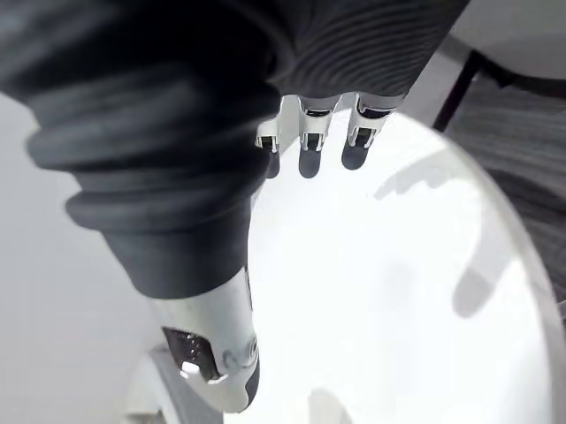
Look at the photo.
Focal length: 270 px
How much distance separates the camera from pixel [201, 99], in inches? Approx. 1.6 inches
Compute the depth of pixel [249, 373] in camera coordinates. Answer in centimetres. Approx. 7.4 centimetres
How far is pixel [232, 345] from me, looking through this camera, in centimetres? Approx. 6.5 centimetres
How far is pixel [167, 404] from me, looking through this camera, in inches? Approx. 25.6 inches
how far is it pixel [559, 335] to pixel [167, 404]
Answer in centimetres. Approx. 77.6 centimetres
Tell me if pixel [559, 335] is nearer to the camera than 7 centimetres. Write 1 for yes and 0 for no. 0
